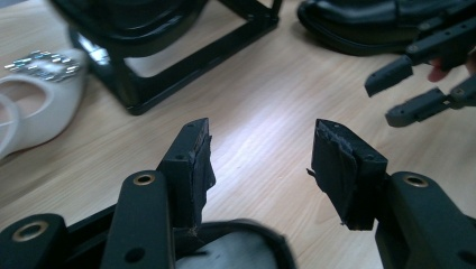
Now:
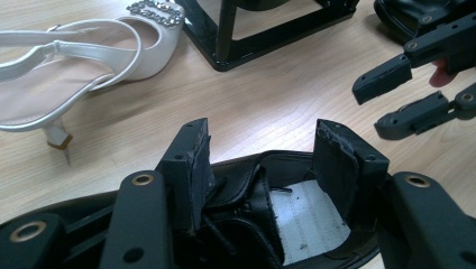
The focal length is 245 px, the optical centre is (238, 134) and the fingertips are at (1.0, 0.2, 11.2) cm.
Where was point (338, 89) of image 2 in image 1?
[267, 110]
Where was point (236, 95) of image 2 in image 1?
[154, 140]
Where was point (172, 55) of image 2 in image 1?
[77, 108]
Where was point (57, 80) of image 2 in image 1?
out of view
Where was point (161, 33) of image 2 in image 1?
[52, 90]
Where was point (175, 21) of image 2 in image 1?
[70, 73]
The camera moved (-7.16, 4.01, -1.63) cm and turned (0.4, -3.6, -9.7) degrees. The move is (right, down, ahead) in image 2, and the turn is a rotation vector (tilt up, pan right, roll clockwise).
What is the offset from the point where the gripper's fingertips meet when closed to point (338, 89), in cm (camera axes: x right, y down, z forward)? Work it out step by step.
Match in image 1: (267, 110)
Lens distortion: small
Corrected for the turn = (267, 110) rotated by (-0.4, 3.6, 9.7) degrees = (286, 118)
Shift in x = 286 - 338 = -52 px
Pixels from centre = 286 - 238 = 48 px
Depth = (focal length * move right - pixels from centre * move ahead) / shift = (245 * (-7.16) - 48 * (-1.63)) / (-52) = (-1754.2 - (-78.24)) / (-52) = -1675.96 / (-52) = 32.2 cm
Right of the camera = (x - centre x) * depth / focal length = (338 - 238) * 32.2 / 245 = 13.1 cm
Down from the camera = (y - centre y) * depth / focal length = (89 - 134) * 32.2 / 245 = -5.9 cm
Offset = (right, down, depth) - fingertips = (13.1, -5.9, 32.2) - (1.0, 0.2, 11.2) = (12.1, -6.1, 21.0) cm
If I closed now, would that point be between the fingertips? no
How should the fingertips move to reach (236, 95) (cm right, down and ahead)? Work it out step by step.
Match in image 1: (154, 140)
Lens distortion: small
Corrected for the turn = (154, 140) rotated by (-0.4, 3.6, 9.7) degrees = (171, 129)
Shift in x = 171 - 236 = -65 px
Pixels from centre = 171 - 238 = -67 px
Depth = (focal length * move right - pixels from centre * move ahead) / shift = (245 * (-7.16) - (-67) * (-1.63)) / (-65) = (-1754.2 - 109.21) / (-65) = -1863.41 / (-65) = 28.7 cm
Right of the camera = (x - centre x) * depth / focal length = (236 - 238) * 28.7 / 245 = -0.2 cm
Down from the camera = (y - centre y) * depth / focal length = (95 - 134) * 28.7 / 245 = -4.6 cm
Offset = (right, down, depth) - fingertips = (-0.2, -4.6, 28.7) - (1.0, 0.2, 11.2) = (-1.2, -4.8, 17.5) cm
If I closed now, would that point be between the fingertips? no
